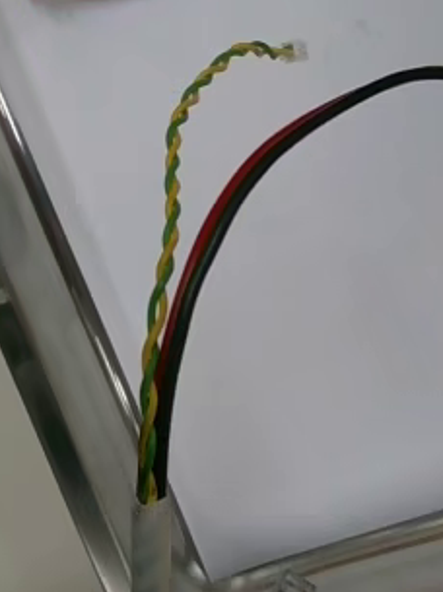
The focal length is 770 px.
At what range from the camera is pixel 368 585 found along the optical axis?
0.26m

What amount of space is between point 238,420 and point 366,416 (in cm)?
4.2

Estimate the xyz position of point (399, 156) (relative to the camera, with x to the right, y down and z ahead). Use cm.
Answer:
(5.5, -4.3, 24.2)

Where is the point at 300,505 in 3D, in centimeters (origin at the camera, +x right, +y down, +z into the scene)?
(2.6, 7.1, 26.7)

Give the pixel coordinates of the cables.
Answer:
(218,212)

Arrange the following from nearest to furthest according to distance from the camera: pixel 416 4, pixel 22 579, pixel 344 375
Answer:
1. pixel 416 4
2. pixel 344 375
3. pixel 22 579

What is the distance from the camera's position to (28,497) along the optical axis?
0.916 feet

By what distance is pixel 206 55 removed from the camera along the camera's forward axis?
24.0cm

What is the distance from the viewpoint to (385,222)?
9.68 inches

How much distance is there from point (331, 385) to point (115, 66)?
0.12 m

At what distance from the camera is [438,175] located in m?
0.24

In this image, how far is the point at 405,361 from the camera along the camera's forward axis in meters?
0.25

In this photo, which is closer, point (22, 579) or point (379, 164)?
point (379, 164)

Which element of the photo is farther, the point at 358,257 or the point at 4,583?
the point at 4,583

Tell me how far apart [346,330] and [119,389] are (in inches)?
3.08

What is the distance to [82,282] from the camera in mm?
258

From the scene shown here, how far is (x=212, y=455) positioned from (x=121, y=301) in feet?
0.20

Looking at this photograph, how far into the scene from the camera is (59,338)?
0.24 m
